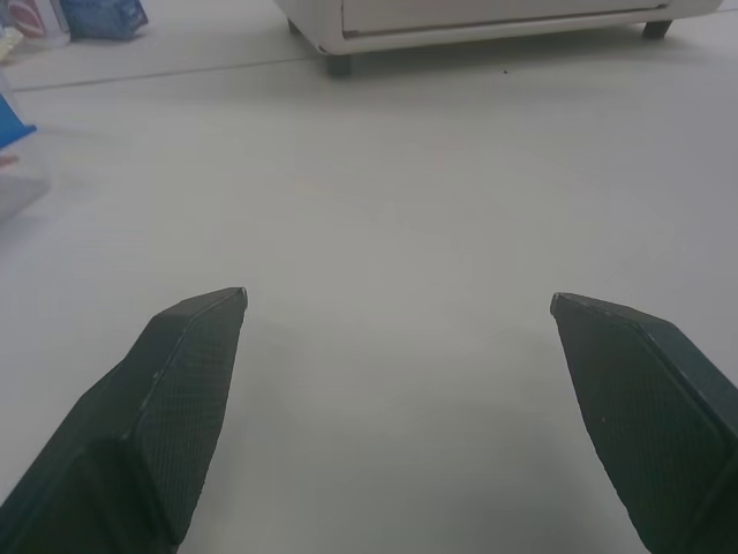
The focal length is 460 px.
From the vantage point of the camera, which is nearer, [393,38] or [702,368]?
[702,368]

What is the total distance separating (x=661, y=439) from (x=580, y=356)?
0.082 ft

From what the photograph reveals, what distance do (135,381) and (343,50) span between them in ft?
0.80

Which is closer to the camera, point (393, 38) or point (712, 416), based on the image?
point (712, 416)

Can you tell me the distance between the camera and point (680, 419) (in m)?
0.06

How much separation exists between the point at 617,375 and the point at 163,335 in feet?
0.24

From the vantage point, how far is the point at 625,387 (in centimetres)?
7.3

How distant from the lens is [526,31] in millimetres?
279

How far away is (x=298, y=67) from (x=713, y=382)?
303 millimetres

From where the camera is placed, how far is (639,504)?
0.07m

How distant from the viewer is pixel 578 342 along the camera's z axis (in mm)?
90

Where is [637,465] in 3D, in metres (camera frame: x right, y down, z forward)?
(0.042, 0.029, 0.070)

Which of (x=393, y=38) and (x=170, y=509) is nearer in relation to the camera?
(x=170, y=509)

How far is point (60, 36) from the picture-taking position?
0.34 m

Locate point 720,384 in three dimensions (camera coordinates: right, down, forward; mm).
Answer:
(48, 15, 61)

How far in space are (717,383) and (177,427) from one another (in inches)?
3.00

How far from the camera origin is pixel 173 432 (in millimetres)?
65

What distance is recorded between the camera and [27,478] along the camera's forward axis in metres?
0.05

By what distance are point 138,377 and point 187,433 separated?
1.3cm

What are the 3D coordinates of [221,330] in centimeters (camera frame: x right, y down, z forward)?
(-2.8, 1.0, 8.6)

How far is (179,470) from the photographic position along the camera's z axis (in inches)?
2.60
